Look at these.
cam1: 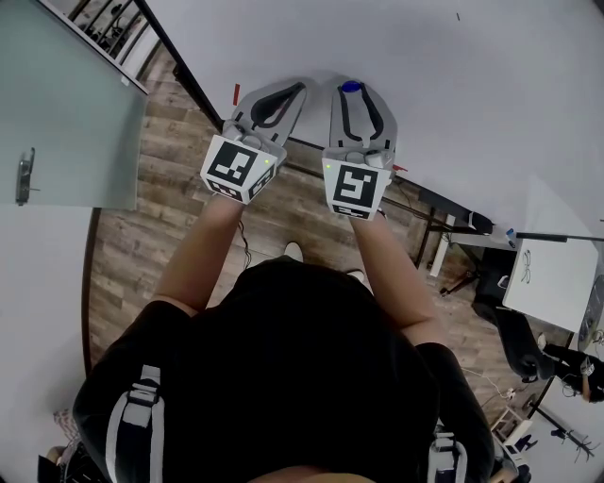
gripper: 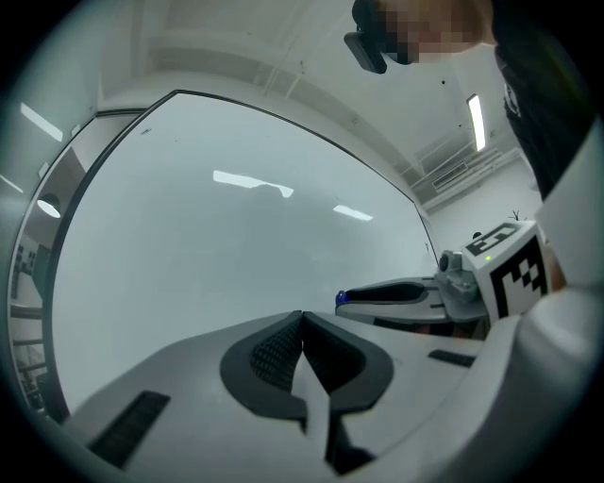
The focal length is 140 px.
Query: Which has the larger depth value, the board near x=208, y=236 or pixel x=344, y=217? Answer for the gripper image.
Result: pixel x=344, y=217
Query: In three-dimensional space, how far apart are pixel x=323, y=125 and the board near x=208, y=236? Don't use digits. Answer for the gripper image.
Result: two hundred two centimetres
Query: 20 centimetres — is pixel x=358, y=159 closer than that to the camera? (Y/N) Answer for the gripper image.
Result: N
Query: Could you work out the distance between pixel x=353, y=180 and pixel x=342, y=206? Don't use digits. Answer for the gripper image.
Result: fourteen centimetres
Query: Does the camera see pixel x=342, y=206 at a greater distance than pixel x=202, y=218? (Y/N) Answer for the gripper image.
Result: Y
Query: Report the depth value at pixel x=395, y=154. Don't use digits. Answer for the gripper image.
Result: two hundred twenty-six centimetres
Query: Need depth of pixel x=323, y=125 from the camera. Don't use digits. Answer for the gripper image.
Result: one hundred forty-nine centimetres
